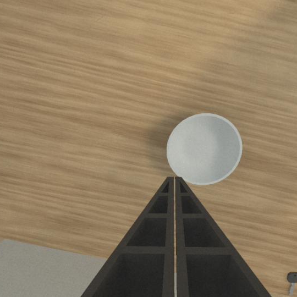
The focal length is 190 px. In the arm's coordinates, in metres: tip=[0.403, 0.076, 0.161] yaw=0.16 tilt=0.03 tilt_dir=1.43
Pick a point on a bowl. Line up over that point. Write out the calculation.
Bowl: at (204, 149)
Where the gripper would land: (173, 142)
Error right in the picture ≈ 0.042 m
Error up in the picture ≈ -0.014 m
Picture right, in the arm's axes = (cos(yaw), sin(yaw)) = (cos(0.16), sin(0.16)) = (0.987, 0.159)
Picture up, in the arm's axes = (-sin(yaw), cos(yaw)) = (-0.159, 0.987)
Move = error right * picture right + error up * picture up = 0.042 * (0.987, 0.159) + (-0.014) * (-0.159, 0.987) = (0.044, -0.007) m
Target = tip + move = (0.403, 0.076) + (0.044, -0.007) = (0.447, 0.069) m
Distance to move = sqrt(0.044^2 + (-0.007)^2) = 0.045 m
Already lined up (within 0.02 m)? 0.045 >= 0.02, so no
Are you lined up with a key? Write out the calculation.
Key: at (293, 280)
Where the gripper would land: (173, 142)
Error right in the picture ≈ 0.202 m
Error up in the picture ≈ -0.251 m
Picture right, in the arm's axes = (cos(yaw), sin(yaw)) = (cos(0.16), sin(0.16)) = (0.987, 0.159)
Picture up, in the arm's axes = (-sin(yaw), cos(yaw)) = (-0.159, 0.987)
Move = error right * picture right + error up * picture up = 0.202 * (0.987, 0.159) + (-0.251) * (-0.159, 0.987) = (0.239, -0.216) m
Target = tip + move = (0.403, 0.076) + (0.239, -0.216) = (0.642, -0.140) m
Distance to move = sqrt(0.239^2 + (-0.216)^2) = 0.322 m
Lined up (within 0.02 m)? 0.322 >= 0.02, so no
